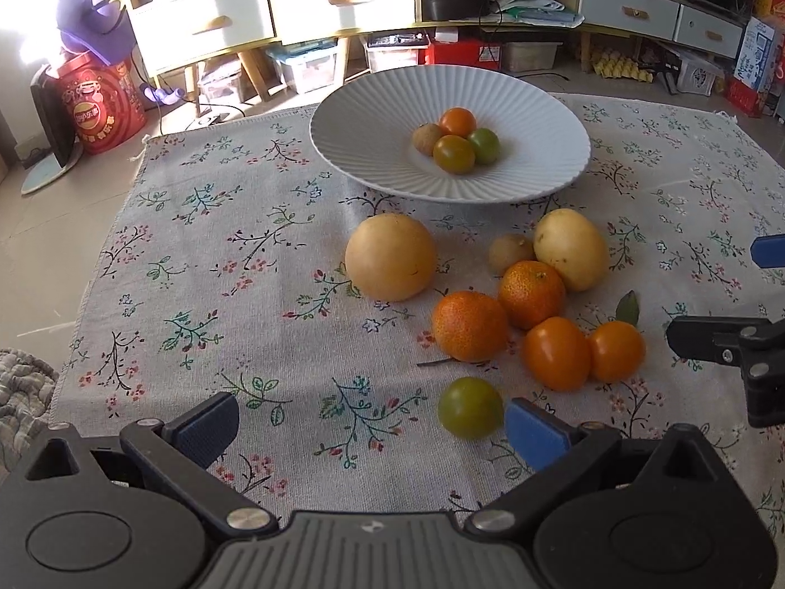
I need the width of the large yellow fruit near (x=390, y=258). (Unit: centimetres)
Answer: 4.9 centimetres.
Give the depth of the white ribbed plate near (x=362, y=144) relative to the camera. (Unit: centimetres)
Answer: 29.5 centimetres.
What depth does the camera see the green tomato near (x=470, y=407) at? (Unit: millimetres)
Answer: 167 millimetres.
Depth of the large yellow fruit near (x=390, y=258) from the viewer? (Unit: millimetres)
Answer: 212 millimetres.
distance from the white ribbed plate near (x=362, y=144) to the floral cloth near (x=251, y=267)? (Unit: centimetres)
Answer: 12.6 centimetres.
